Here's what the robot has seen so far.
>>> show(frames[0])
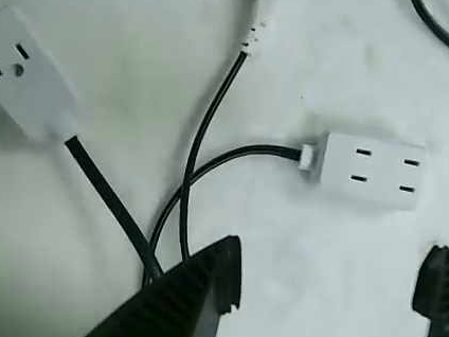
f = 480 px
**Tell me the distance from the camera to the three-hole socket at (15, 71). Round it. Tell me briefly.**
20 cm, roughly.

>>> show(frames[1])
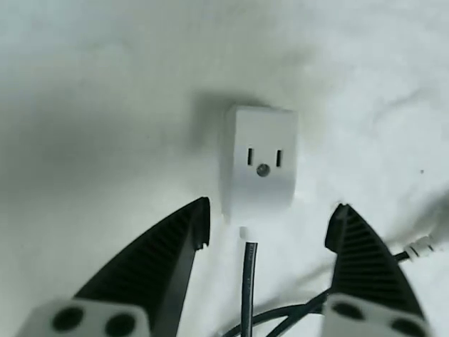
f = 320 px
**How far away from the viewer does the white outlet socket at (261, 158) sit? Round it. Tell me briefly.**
I'd estimate 13 cm.

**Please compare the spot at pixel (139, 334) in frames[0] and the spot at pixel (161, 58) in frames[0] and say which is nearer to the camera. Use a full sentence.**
The spot at pixel (139, 334) in frames[0] is the nearer one.

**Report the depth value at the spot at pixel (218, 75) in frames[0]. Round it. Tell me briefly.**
Depth: 22 cm.

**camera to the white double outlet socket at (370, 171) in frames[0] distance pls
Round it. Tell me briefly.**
That's 20 cm.

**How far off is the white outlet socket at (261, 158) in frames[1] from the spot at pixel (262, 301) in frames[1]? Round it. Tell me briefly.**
Straight line: 8 cm.

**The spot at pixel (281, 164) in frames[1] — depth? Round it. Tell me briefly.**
14 cm.

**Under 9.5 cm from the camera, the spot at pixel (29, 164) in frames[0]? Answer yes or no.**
no

